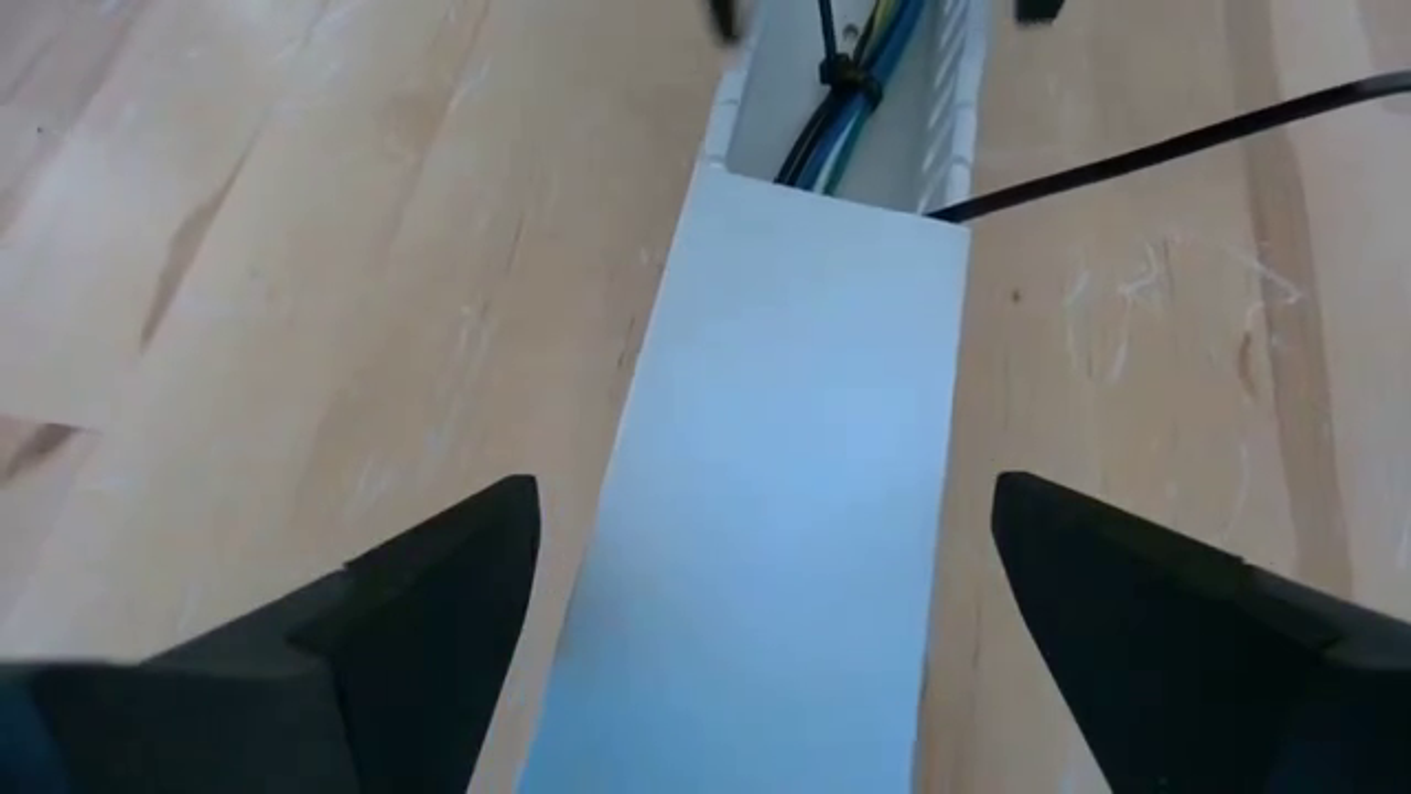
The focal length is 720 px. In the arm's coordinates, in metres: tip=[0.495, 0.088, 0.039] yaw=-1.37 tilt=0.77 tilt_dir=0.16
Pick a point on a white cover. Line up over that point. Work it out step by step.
White cover: at (770, 442)
Where the gripper would land: (775, 518)
Offset right in the picture ≈ -0.002 m
Offset up in the picture ≈ 0.010 m
Picture right, in the arm's axes = (cos(yaw), sin(yaw)) = (cos(-1.37), sin(-1.37)) = (0.199, -0.980)
Picture up, in the arm's axes = (-sin(yaw), cos(yaw)) = (0.980, 0.199)
Move = offset right · picture right + offset up · picture up = -0.002 · (0.199, -0.980) + 0.010 · (0.980, 0.199) = (0.009, 0.004) m
New position = tip + move = (0.495, 0.088) + (0.009, 0.004) = (0.504, 0.092) m
Distance to move = √(0.009² + 0.004²) = 0.010 m
Lined up before the move (within 0.02 m)? 0.010 < 0.02, so yes
